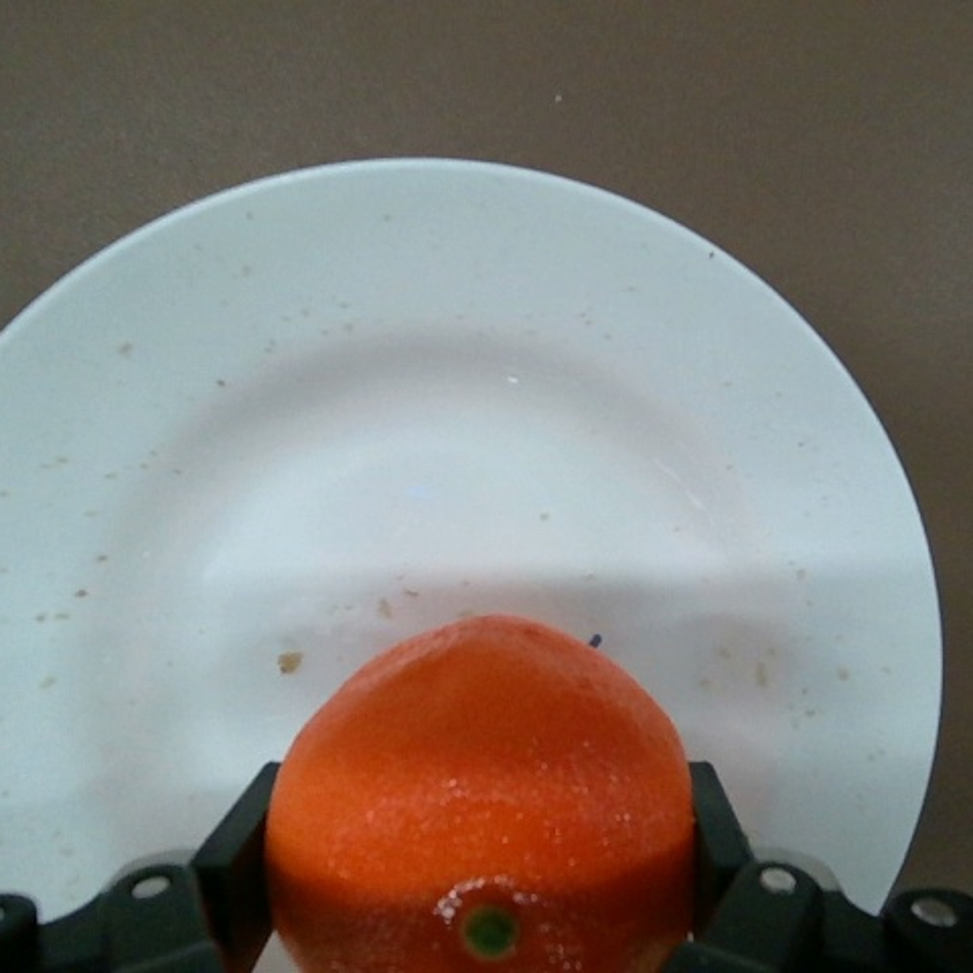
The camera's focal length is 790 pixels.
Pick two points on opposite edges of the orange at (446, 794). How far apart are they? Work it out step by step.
True size ≈ 6.8 cm
Edges: (272, 794), (690, 794)
Size in the image = 690 - 272 = 418 px
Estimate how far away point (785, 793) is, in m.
0.187
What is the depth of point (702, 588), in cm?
18.8
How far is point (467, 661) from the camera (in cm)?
13.4
